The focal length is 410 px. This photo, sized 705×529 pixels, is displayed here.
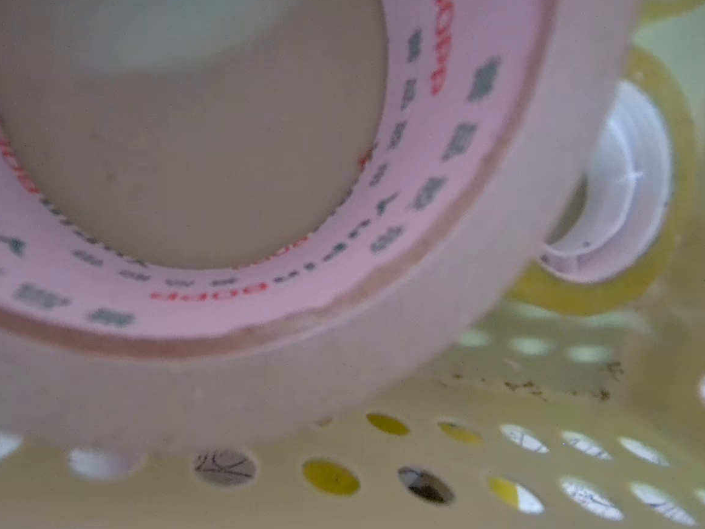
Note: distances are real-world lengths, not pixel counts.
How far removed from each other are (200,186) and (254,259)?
17 mm

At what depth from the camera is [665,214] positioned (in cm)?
9.8

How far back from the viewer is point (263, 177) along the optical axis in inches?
3.16

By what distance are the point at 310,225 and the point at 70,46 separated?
0.052 metres

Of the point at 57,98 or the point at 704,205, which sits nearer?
the point at 57,98

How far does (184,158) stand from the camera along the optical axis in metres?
0.076

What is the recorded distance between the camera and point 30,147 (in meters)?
0.067

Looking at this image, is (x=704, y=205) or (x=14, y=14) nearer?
(x=14, y=14)

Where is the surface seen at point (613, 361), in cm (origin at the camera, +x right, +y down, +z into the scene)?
(6.2, 2.2, 10.6)

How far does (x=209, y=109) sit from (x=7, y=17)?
1.39 inches

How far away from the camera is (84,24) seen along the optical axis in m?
0.068

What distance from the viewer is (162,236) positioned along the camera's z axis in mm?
76

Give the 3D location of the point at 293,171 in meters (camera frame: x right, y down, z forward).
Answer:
(-0.012, -0.017, 0.082)

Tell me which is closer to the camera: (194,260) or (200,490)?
(200,490)

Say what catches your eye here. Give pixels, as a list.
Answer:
- large tape roll [433,107]

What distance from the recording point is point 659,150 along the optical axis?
0.322 ft

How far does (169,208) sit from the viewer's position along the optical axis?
7.6 centimetres

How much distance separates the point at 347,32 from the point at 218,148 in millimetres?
33
